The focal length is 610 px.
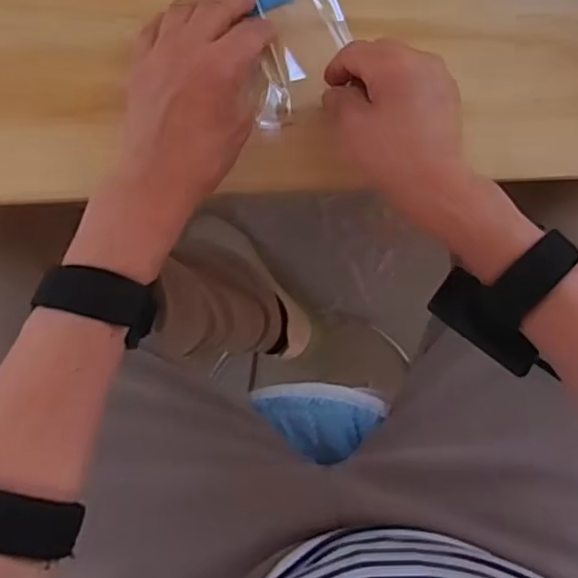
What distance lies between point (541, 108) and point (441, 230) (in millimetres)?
203

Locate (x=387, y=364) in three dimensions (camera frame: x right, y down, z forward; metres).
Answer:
(0.150, 0.104, 0.931)

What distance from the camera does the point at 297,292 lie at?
0.95 metres

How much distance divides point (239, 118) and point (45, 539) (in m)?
0.23

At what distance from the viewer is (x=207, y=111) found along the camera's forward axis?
34.9cm

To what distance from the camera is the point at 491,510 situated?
1.395ft

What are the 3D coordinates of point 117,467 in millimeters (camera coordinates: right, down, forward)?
(-106, 108, 434)

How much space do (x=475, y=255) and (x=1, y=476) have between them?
24.4cm

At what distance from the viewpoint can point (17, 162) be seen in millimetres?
433

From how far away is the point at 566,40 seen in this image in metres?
0.44

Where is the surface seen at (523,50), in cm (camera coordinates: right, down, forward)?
(18.8, -19.0, 44.7)

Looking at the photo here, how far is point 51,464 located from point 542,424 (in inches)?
12.48

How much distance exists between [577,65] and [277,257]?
1.871ft

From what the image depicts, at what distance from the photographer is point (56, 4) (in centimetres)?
42.6

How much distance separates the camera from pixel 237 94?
0.36 m

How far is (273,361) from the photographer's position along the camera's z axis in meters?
0.90

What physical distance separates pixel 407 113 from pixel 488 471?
0.824ft

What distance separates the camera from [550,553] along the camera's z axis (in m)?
0.42
